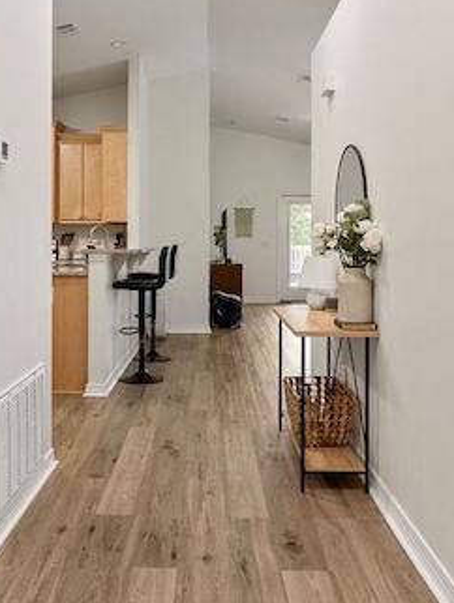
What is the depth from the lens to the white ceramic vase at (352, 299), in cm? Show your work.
Edge pixels: (354, 267), (354, 324)
True size parallel to the image plane ≈ 28.6 cm
Size in the image = 324 − 267 = 57 px
Focal length ≈ 610 px
Distance from the camera = focal length × true size / size in the image = 610 × 28.6 / 57 = 306.1 cm
